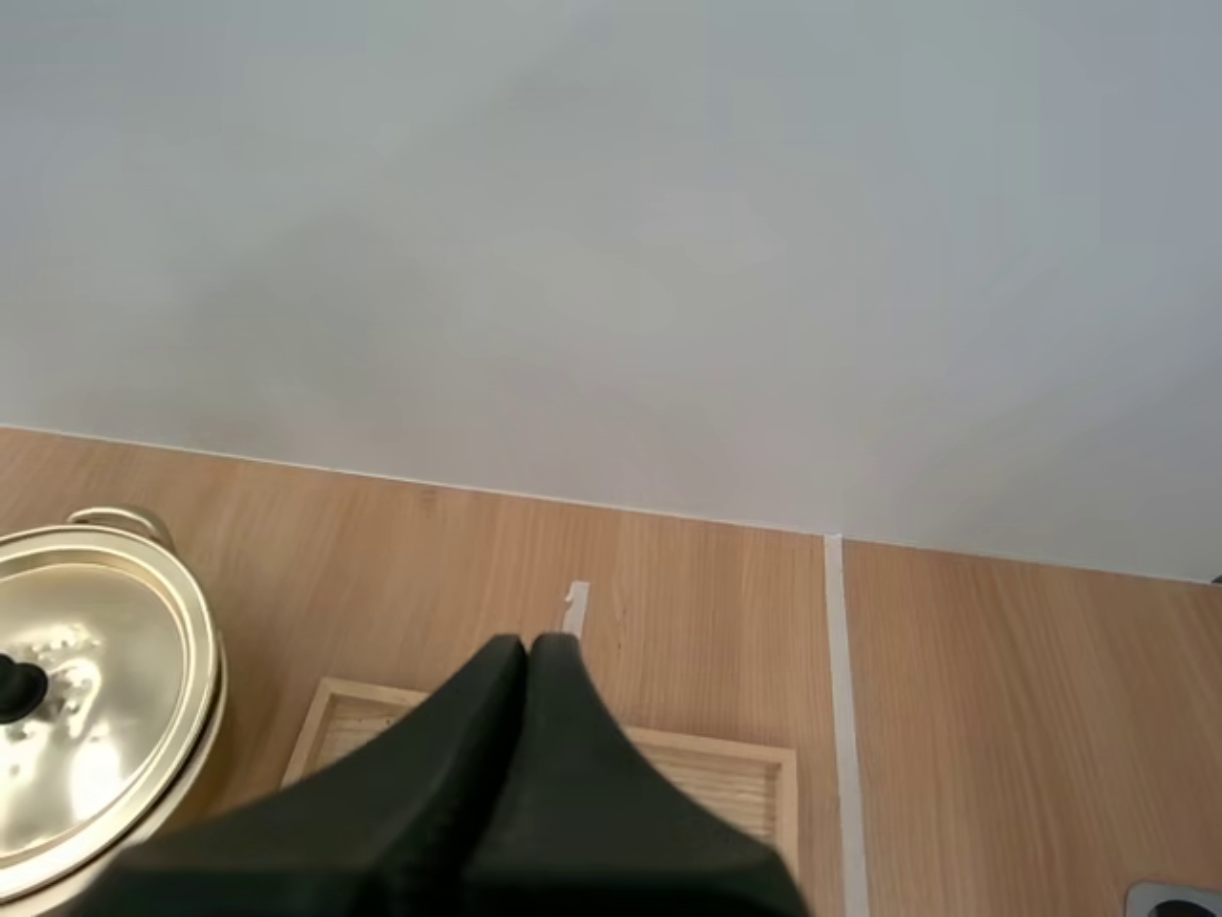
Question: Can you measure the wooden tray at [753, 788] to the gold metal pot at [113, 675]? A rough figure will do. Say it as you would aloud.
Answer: Thirty-two centimetres.

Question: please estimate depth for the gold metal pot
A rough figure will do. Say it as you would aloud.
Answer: Thirty-five centimetres.

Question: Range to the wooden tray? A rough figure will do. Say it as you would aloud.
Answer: Thirty-nine centimetres.

